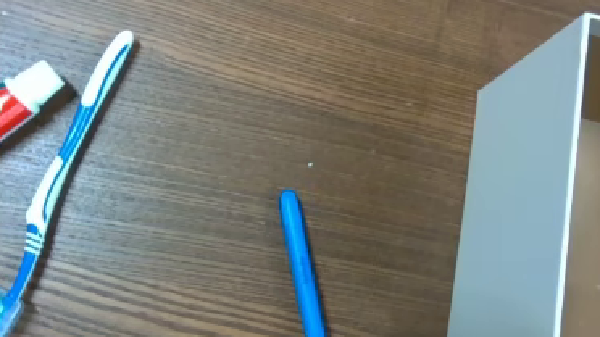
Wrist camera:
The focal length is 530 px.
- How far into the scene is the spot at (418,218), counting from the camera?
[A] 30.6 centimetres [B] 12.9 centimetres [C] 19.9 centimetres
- [A] 30.6 centimetres
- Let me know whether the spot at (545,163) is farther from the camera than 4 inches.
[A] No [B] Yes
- [B] Yes
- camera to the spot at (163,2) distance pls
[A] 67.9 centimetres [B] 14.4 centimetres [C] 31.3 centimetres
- [C] 31.3 centimetres
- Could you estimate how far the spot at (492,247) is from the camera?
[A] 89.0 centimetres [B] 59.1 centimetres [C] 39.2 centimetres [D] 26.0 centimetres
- [D] 26.0 centimetres
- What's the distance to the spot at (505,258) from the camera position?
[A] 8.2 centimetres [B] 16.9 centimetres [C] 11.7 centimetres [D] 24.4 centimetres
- [D] 24.4 centimetres
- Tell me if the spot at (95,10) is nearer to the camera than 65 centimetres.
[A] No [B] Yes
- [B] Yes
